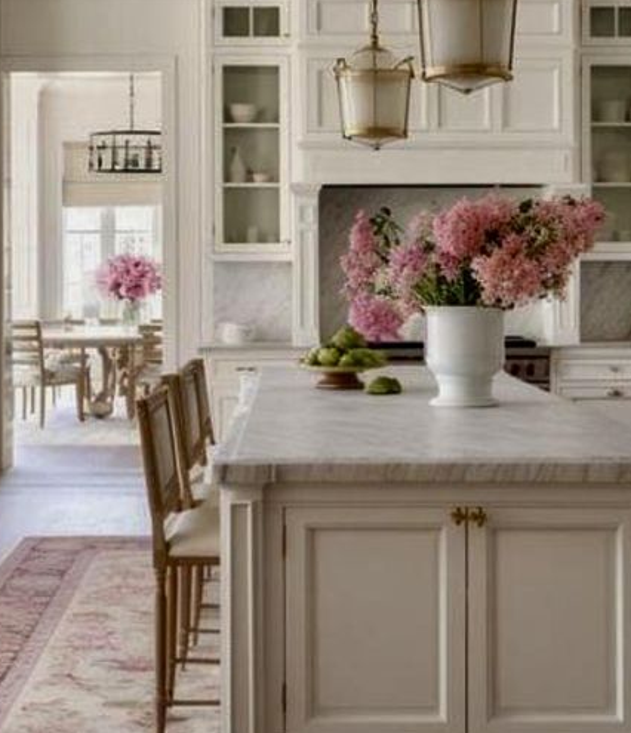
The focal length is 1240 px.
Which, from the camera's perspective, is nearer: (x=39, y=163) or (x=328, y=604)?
(x=328, y=604)

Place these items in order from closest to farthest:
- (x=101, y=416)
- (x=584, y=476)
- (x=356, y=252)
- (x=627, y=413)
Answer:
(x=584, y=476) → (x=356, y=252) → (x=627, y=413) → (x=101, y=416)

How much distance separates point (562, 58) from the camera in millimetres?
6833

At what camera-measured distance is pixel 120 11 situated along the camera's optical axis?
736cm

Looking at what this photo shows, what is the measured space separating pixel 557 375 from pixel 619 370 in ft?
1.08

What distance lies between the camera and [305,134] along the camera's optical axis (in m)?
6.83

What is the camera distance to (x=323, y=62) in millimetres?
6830

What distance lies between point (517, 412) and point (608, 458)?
2.81ft

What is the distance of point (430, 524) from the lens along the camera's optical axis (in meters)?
2.84

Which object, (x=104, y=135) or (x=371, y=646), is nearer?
(x=371, y=646)

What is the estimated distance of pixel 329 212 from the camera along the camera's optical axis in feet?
24.2

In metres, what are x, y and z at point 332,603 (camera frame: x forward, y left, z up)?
(2.86, -0.04, -0.54)

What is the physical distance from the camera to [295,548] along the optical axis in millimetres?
2841

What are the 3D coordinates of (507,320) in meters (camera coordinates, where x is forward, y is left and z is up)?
(7.45, -1.15, 0.28)

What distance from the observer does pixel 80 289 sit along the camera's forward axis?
12.5m

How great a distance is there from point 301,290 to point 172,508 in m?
3.49

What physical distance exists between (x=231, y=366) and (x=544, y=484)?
14.1 feet

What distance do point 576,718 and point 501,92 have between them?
4.61m

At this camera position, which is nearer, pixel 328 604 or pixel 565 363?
pixel 328 604

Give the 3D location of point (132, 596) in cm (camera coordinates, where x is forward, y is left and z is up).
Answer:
(485, 70, -88)

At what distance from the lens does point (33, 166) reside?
39.8 feet

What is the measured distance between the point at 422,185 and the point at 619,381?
1557 mm

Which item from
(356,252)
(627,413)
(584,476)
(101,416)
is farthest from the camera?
(101,416)
